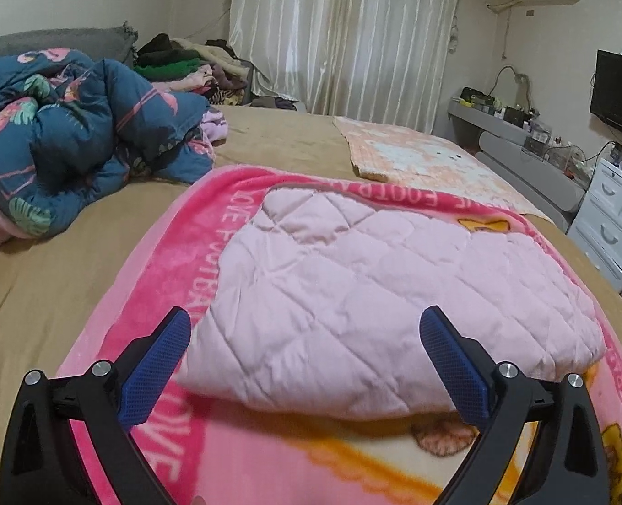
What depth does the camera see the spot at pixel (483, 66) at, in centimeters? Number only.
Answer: 206.1
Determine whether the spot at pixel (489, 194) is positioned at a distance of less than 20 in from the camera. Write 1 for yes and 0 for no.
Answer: 0
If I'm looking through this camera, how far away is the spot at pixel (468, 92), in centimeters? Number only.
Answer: 222.1
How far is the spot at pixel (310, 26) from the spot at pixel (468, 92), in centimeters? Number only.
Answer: 170.7
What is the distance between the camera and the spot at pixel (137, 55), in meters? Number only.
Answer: 1.325
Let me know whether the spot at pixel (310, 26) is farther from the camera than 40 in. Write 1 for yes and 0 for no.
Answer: 1
